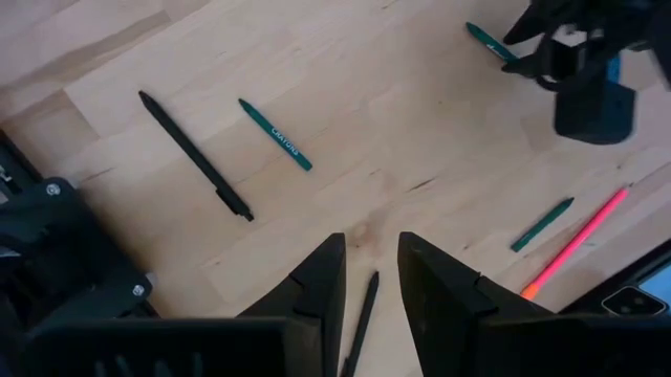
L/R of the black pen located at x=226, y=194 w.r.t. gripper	left
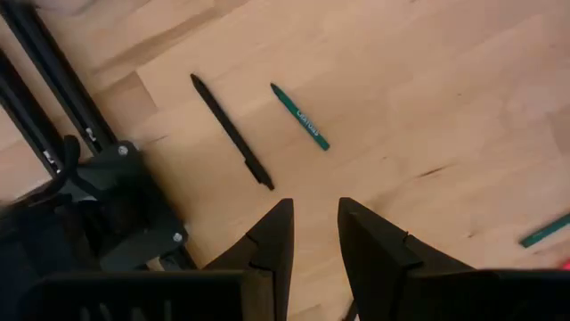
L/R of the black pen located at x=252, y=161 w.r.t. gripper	left
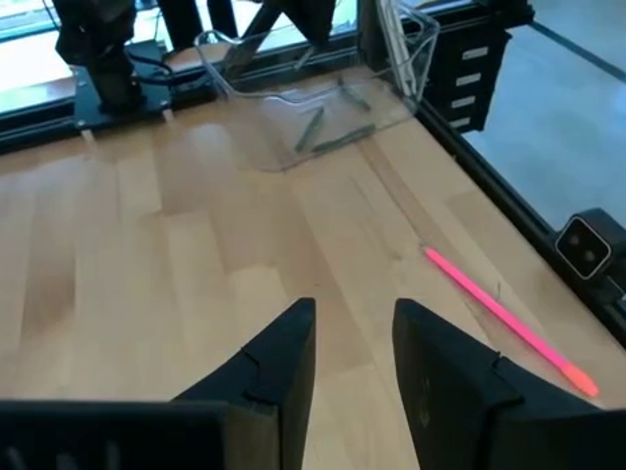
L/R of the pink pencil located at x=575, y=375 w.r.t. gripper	right
